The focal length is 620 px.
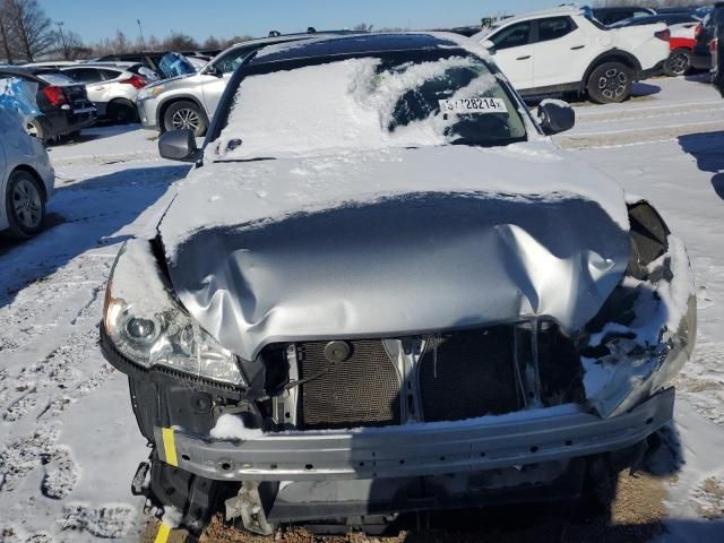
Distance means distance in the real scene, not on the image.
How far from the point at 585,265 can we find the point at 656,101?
11.8 m

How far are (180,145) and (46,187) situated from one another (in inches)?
149

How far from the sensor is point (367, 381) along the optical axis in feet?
6.70

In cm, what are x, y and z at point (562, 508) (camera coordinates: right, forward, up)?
(72, 223, -85)

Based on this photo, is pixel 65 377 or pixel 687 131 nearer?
pixel 65 377

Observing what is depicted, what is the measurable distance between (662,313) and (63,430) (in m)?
2.74

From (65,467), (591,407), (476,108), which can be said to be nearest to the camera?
(591,407)

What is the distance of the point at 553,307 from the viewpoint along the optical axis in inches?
75.2

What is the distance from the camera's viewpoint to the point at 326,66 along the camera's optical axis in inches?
143

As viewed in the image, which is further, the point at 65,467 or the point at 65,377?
the point at 65,377

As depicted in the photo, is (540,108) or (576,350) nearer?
(576,350)

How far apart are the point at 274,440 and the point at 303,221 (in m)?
0.76

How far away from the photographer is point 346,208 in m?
2.25

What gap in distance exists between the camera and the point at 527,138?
3217 mm

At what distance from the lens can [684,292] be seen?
2.11 meters

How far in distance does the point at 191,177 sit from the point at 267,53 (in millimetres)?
1367

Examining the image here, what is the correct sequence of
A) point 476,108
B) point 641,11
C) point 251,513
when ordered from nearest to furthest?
point 251,513, point 476,108, point 641,11

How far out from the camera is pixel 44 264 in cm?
565

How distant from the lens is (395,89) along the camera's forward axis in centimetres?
348

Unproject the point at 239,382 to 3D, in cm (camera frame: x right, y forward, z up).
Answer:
(-37, 189, -34)

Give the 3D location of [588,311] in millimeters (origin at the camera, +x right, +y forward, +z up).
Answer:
(699, 1921, -124)

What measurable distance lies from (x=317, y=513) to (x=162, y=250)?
1.04 meters

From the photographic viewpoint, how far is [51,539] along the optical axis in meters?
2.37
